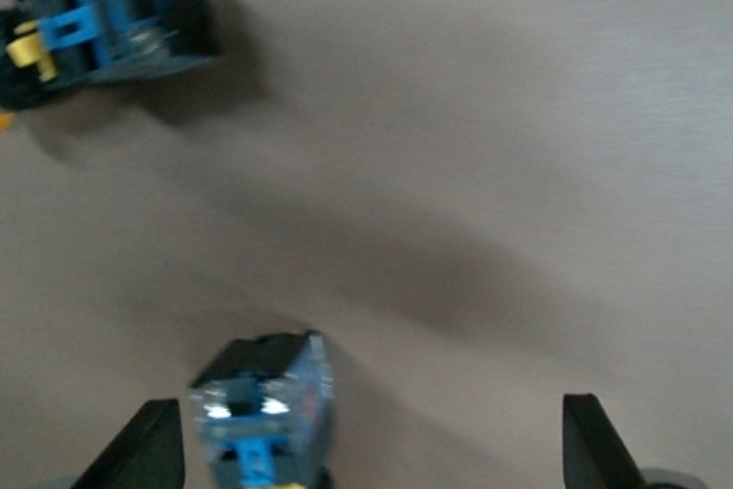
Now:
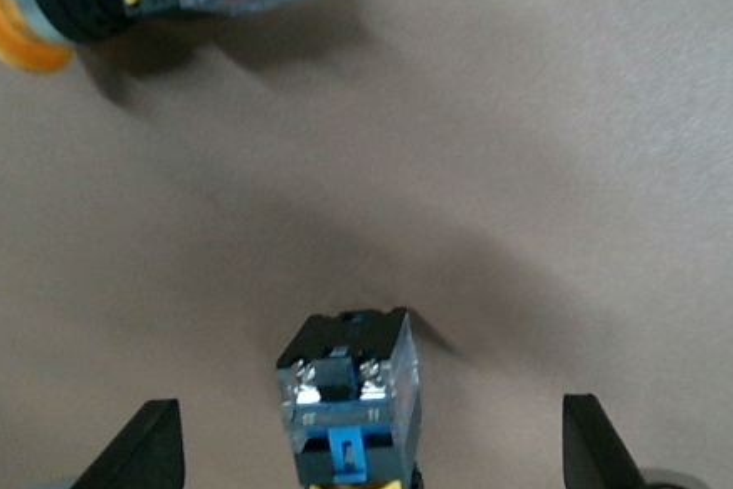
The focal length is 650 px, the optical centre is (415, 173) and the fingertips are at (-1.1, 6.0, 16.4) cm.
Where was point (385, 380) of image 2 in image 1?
[286, 397]
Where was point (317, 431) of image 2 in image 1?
[226, 442]
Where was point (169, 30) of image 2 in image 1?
[95, 94]
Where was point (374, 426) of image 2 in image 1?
[276, 437]
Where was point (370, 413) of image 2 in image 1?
[273, 426]
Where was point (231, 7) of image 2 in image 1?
[141, 76]
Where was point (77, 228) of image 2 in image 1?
[24, 267]
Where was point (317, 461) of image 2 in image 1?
[227, 469]
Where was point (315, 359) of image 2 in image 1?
[224, 379]
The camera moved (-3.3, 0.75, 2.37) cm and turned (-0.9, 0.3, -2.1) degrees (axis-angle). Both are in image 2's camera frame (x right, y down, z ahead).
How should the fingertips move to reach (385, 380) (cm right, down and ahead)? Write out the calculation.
In image 1: (286, 397)
Lens distortion: small
Without the rotation = (286, 397) rotated by (0.9, -0.3, 2.1) degrees = (275, 381)
Parallax in x = 275 − 385 = -110 px
Pixels from centre = 275 − 415 = -140 px
Depth = (focal length × move right − pixels from centre × move ahead) / parallax = (650 × (-3.3) − (-140) × 2.37) / (-110) = (-2145 − (-331.8)) / (-110) = -1813.2 / (-110) = 16.5 cm
Right of the camera = (x − centre x) × depth / focal length = (385 − 415) × 16.5 / 650 = -0.8 cm
Down from the camera = (y − centre y) × depth / focal length = (380 − 173) × 16.5 / 650 = 5.3 cm
From the fingertips = (right, down, depth) − fingertips = (-0.8, 5.3, 16.5) − (-1.1, 6.0, 16.4) = (0.3, -0.7, 0.1) cm
Between the fingers? yes
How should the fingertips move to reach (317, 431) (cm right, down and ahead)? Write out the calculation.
In image 1: (226, 442)
Lens distortion: small
Without the rotation = (226, 442) rotated by (0.9, -0.3, 2.1) degrees = (214, 423)
Parallax in x = 214 − 317 = -103 px
Pixels from centre = 214 − 415 = -201 px
Depth = (focal length × move right − pixels from centre × move ahead) / parallax = (650 × (-3.3) − (-201) × 2.37) / (-103) = (-2145 − (-476.37)) / (-103) = -1668.63 / (-103) = 16.2 cm
Right of the camera = (x − centre x) × depth / focal length = (317 − 415) × 16.2 / 650 = -2.4 cm
Down from the camera = (y − centre y) × depth / focal length = (431 − 173) × 16.2 / 650 = 6.4 cm
From the fingertips = (right, down, depth) − fingertips = (-2.4, 6.4, 16.2) − (-1.1, 6.0, 16.4) = (-1.3, 0.4, -0.2) cm
Between the fingers? yes
